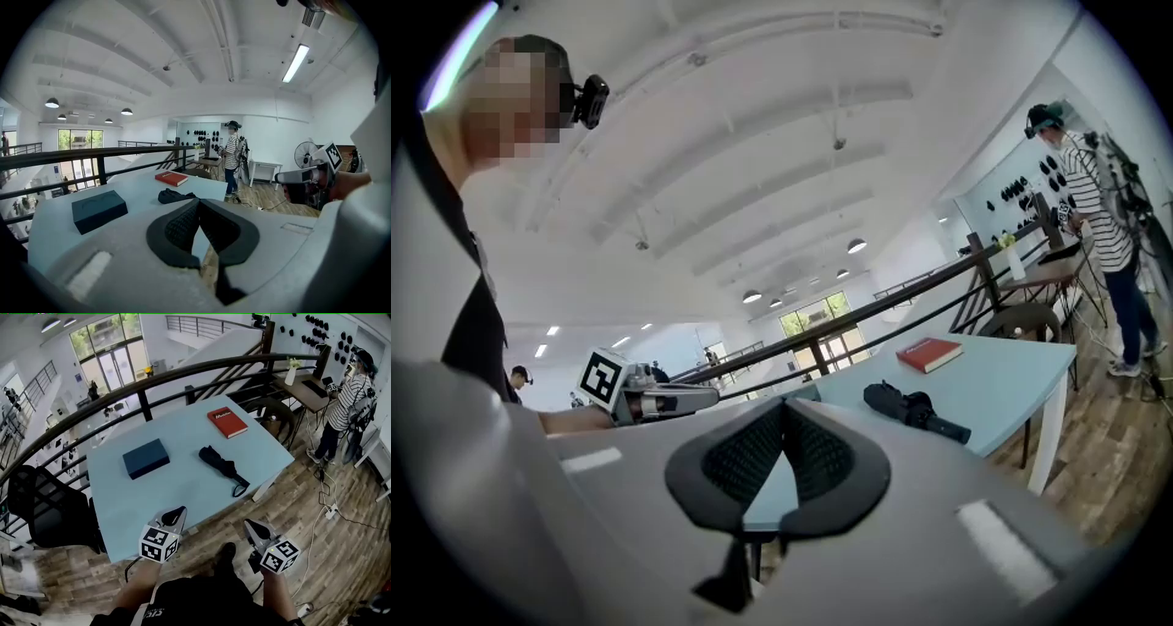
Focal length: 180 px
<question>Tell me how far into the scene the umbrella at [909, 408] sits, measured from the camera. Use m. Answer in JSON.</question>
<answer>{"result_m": 0.34}</answer>
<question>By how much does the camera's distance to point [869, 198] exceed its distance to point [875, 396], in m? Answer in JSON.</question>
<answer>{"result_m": 3.95}</answer>
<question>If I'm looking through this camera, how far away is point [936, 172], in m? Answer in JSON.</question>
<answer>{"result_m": 2.22}</answer>
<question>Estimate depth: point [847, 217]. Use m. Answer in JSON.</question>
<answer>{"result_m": 5.02}</answer>
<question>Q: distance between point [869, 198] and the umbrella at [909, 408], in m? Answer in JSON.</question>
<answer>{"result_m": 5.60}</answer>
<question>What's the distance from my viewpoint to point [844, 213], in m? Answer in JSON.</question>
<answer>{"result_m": 4.76}</answer>
